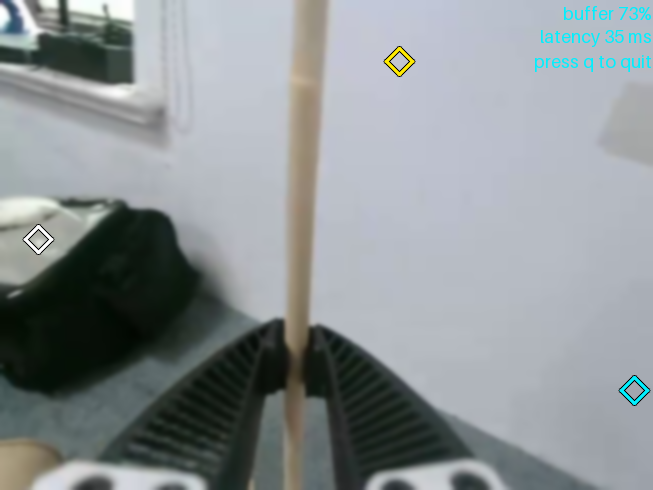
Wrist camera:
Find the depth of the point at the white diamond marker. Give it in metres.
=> 0.545 m
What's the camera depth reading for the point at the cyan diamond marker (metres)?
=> 0.461 m
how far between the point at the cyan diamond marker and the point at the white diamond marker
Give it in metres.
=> 0.673 m
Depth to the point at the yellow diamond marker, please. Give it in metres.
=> 0.479 m
